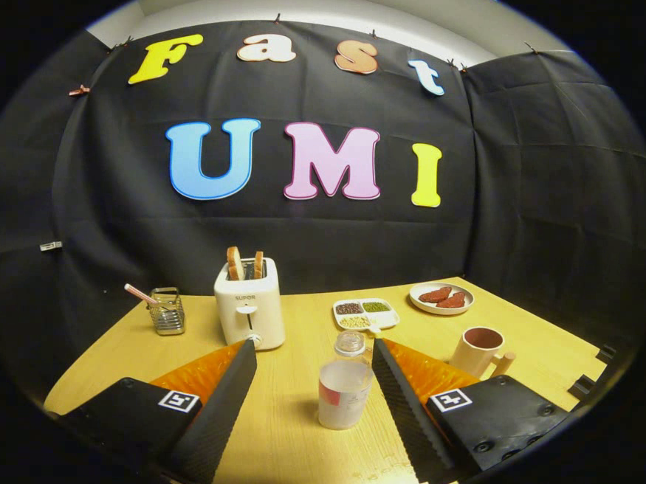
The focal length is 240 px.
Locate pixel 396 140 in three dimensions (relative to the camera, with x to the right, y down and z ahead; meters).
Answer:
(0.283, -0.448, 0.826)

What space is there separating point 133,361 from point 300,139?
82.5 centimetres

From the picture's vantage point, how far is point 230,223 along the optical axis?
0.697 metres

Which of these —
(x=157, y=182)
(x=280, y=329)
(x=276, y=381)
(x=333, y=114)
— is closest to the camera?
(x=276, y=381)

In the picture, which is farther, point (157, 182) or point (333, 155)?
point (333, 155)

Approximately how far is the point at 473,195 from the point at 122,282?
152.0 cm

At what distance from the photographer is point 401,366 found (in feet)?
0.344

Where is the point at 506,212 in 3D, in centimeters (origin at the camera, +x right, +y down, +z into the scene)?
(85.7, -16.3, 88.6)

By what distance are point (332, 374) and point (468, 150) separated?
122.8 cm

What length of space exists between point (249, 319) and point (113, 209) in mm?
634

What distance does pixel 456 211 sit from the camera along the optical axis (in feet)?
3.175

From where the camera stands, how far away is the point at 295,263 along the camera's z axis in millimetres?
779

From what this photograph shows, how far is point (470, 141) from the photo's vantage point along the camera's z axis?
95.4 centimetres

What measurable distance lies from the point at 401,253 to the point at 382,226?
153 millimetres

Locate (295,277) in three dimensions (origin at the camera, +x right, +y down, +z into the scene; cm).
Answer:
(-9.0, 13.3, 78.7)

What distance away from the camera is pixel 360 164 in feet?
2.608

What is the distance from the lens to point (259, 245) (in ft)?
2.413

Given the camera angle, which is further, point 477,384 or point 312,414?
point 312,414

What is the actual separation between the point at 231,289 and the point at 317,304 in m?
0.324

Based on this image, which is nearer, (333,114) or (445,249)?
(333,114)

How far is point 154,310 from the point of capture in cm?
39.8

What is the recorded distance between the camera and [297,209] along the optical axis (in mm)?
754

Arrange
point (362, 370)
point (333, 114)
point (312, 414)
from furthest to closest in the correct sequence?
point (333, 114), point (312, 414), point (362, 370)
